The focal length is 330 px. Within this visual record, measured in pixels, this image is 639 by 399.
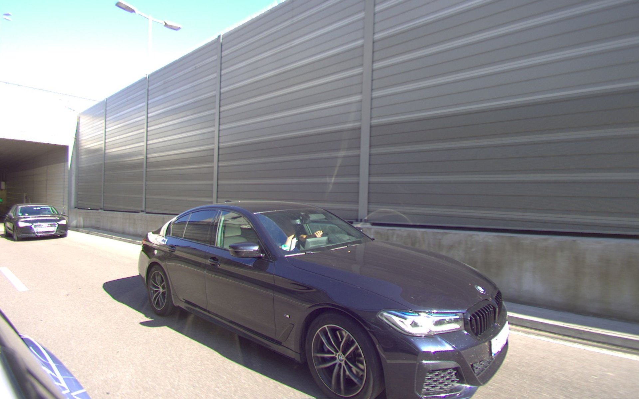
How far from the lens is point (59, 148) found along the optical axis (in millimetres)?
20750

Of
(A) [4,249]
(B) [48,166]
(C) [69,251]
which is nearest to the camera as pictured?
(C) [69,251]

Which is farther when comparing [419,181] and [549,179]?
[419,181]

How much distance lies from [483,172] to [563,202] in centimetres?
101

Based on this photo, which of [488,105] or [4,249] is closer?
[488,105]

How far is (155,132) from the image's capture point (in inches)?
472

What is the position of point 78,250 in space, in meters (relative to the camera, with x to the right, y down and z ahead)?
(-7.24, 1.57, 10.18)

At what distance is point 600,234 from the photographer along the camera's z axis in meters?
3.83

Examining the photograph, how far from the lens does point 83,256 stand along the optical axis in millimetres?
9247

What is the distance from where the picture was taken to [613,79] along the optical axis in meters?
3.80

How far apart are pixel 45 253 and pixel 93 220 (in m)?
7.25

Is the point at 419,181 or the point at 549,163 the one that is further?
the point at 419,181

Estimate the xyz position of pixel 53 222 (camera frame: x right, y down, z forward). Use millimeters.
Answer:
(-11149, 994, 14151)

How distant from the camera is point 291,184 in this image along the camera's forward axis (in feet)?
24.0

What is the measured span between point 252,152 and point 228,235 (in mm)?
3059

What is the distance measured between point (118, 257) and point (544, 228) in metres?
9.34

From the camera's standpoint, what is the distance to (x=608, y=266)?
3.68 meters

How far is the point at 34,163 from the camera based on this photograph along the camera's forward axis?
26.1m

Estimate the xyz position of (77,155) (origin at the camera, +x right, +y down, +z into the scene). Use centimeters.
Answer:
(-1375, -243, 1925)

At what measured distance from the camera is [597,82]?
3896mm

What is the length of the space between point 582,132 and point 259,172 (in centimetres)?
610

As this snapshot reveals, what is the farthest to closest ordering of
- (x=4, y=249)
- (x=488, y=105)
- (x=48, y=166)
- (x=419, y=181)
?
1. (x=48, y=166)
2. (x=4, y=249)
3. (x=419, y=181)
4. (x=488, y=105)

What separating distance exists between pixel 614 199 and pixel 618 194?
77 mm
